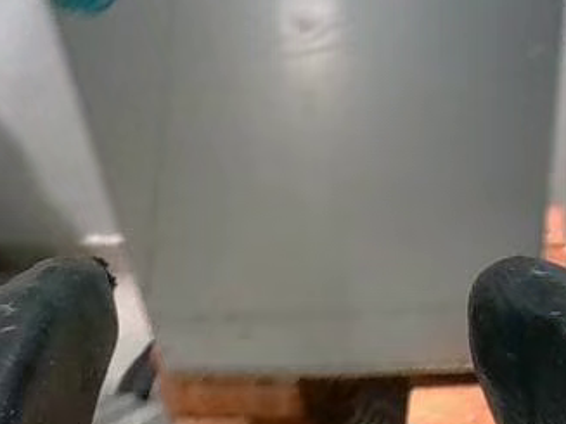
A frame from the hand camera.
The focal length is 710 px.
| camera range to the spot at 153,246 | 30 inches |
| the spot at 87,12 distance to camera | 25 inches |
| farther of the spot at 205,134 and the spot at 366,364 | the spot at 366,364 |
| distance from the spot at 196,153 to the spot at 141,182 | 3 inches |
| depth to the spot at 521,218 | 28 inches |
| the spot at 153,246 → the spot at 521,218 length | 15 inches |
